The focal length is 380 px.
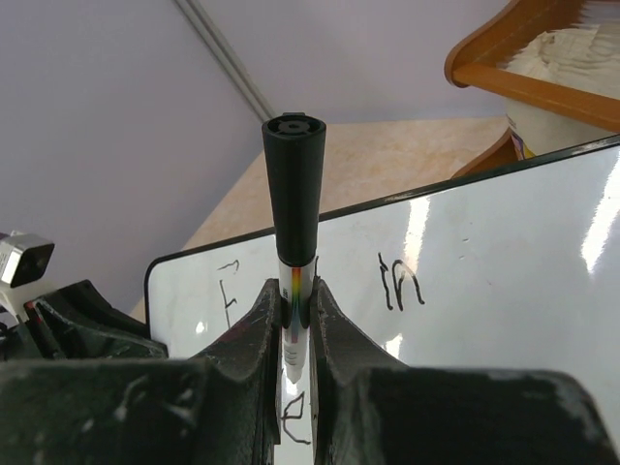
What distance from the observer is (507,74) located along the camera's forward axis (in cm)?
31.8

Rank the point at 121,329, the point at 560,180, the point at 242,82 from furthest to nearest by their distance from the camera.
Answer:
the point at 242,82, the point at 121,329, the point at 560,180

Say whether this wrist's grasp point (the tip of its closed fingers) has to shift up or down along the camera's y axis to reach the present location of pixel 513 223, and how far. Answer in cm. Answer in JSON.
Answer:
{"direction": "up", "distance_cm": 2.7}

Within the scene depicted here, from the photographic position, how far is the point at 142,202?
28.78 inches

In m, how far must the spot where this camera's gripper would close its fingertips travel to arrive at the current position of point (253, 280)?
0.167

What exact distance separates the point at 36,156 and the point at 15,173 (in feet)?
0.134

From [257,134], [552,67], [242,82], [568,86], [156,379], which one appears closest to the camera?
[156,379]

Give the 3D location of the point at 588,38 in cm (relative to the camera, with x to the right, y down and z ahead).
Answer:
(23.1, -16.4, 31.1)

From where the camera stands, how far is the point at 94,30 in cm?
63.0

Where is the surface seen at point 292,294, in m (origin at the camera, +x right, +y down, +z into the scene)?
(-0.006, 0.018, 0.120)

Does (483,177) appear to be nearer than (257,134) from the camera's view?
Yes

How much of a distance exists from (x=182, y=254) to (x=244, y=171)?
53.9cm

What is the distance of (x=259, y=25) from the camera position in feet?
2.204

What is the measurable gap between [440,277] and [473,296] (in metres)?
0.022

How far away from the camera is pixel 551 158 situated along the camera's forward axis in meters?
0.205

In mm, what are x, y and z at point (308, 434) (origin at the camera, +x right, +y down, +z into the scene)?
(-1, 141, 268)

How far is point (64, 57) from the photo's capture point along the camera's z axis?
1.995 feet

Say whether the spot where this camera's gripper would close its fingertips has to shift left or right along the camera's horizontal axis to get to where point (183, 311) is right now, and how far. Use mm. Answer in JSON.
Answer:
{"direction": "left", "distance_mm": 113}

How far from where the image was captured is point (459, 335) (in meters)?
0.222

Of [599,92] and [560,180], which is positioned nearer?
[560,180]

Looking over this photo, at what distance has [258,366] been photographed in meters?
0.072

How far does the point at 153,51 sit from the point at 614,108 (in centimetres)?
71.3

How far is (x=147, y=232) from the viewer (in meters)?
0.746

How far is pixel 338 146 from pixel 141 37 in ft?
1.336

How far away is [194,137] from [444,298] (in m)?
0.678

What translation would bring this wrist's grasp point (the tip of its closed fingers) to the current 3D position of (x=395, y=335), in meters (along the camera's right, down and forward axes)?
(0.059, 0.044, 0.094)

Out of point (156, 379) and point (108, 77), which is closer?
point (156, 379)
